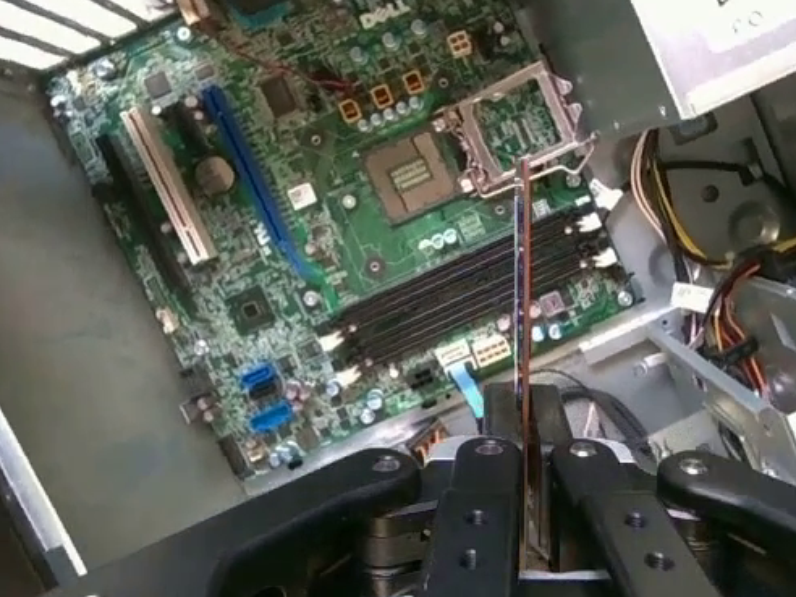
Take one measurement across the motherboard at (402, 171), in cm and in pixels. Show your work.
Real span ≈ 24.6 cm
Edge pixels: (143, 284), (566, 101)
Span in pixels = √((566 - 143)² + (284 - 101)²) = 461 px
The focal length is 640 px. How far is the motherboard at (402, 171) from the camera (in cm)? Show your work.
Depth = focal length · real span / span in pixels = 640 · 24.6 / 461 = 34.2 cm
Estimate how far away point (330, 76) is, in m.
0.337
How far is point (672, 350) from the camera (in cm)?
31.3
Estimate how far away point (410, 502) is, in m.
0.107
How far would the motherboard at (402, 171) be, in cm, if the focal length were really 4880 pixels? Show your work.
Depth = focal length · real span / span in pixels = 4880 · 24.6 / 461 = 260.4 cm
